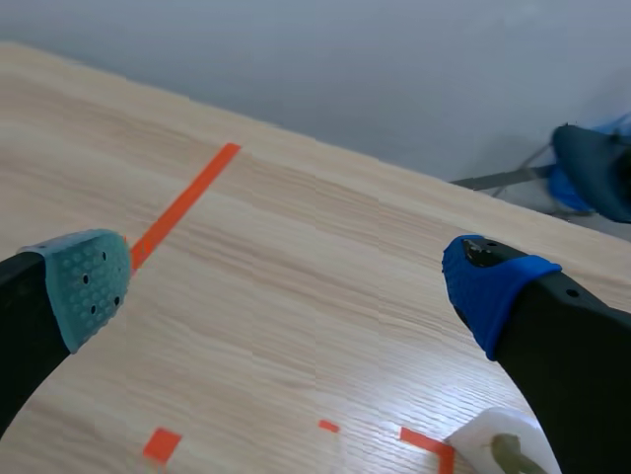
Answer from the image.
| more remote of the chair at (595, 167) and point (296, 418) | The chair at (595, 167). |
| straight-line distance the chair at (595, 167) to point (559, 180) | 54.9 cm. |
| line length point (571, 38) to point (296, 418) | 139.4 cm. |
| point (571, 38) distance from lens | 117.0 cm. |
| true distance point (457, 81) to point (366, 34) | 36.6 cm. |
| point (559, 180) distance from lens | 168.8 cm. |
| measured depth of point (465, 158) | 148.1 cm. |
